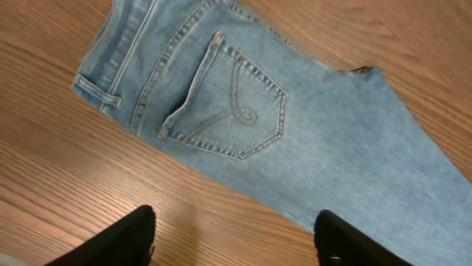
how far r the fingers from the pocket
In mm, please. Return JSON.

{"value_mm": 239}

